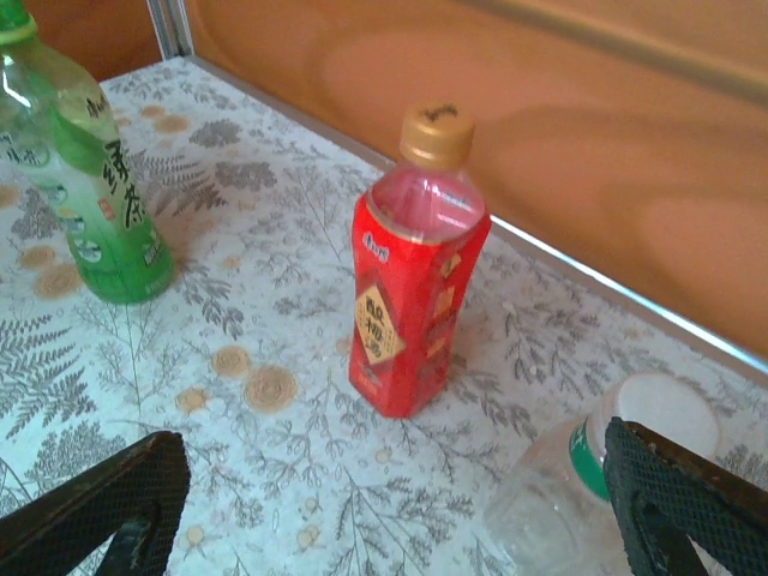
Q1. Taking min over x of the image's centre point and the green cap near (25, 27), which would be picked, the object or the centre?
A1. the object

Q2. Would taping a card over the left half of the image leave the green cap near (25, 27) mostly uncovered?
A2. no

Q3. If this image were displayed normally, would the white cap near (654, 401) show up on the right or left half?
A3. right

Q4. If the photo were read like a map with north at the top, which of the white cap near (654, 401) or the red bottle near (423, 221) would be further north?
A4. the red bottle

